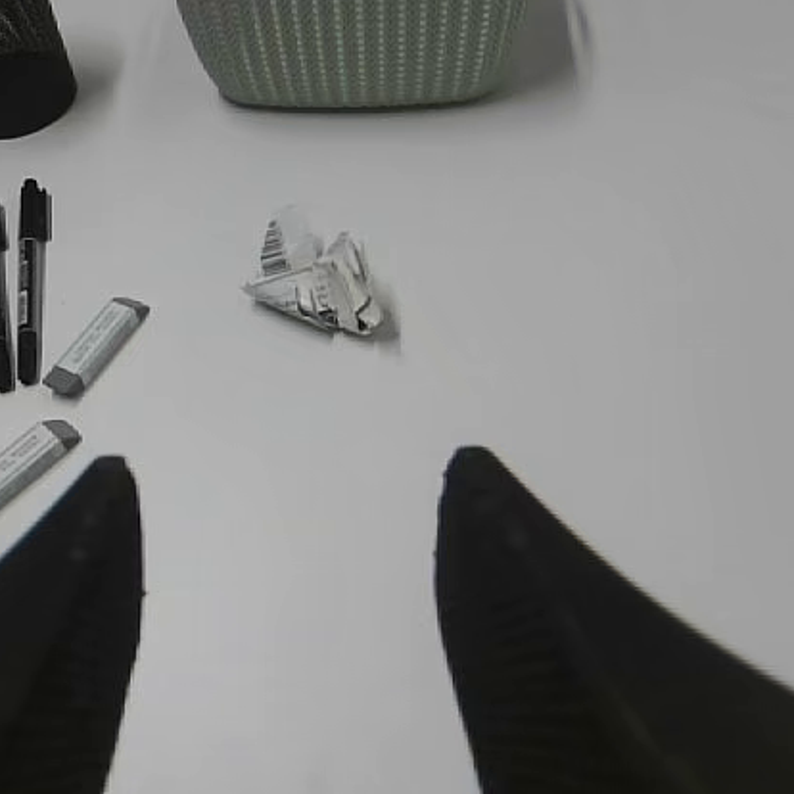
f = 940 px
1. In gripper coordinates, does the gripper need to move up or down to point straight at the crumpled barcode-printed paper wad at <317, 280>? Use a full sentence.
In the gripper frame, the vertical direction toward the crumpled barcode-printed paper wad at <317, 280> is down.
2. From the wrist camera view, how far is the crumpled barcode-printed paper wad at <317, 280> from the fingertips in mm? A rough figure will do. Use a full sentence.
Distance from the claw tips to the crumpled barcode-printed paper wad at <317, 280> is estimated at 329 mm.
